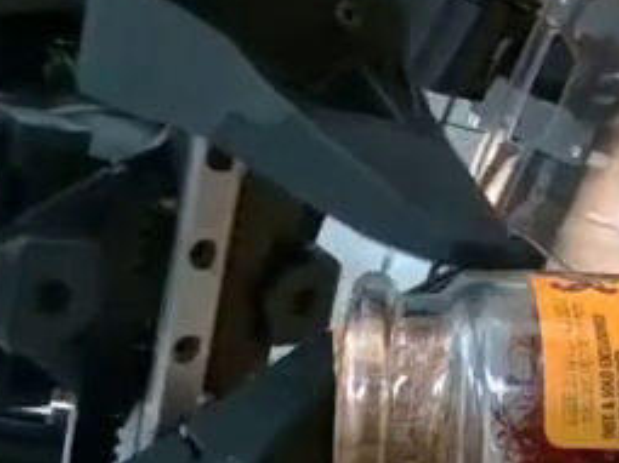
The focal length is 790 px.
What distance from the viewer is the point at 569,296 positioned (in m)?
0.087

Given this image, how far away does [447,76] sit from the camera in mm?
510

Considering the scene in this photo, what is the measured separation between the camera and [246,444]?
0.074 m

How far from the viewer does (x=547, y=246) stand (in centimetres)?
57.2

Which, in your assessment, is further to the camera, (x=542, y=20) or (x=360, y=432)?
(x=542, y=20)

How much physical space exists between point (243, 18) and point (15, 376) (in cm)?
8.5

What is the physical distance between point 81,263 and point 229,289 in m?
0.028

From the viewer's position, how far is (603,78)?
52.7cm

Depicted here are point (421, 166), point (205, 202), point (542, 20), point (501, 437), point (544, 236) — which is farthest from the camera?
point (544, 236)

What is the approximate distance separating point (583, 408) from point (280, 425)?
0.031 meters

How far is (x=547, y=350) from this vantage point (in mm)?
82

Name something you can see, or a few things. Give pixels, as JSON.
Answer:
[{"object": "small glass spice jar", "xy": [547, 430]}]

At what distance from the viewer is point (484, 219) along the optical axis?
0.103 metres

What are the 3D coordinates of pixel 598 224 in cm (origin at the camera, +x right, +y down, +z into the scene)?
(20.2, -0.5, 52.6)

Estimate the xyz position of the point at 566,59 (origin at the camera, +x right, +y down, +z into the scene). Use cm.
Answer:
(17.8, -12.0, 52.3)

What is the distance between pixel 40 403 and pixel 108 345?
20 millimetres

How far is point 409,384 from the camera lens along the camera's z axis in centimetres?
8.4

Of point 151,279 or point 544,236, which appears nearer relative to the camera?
point 151,279
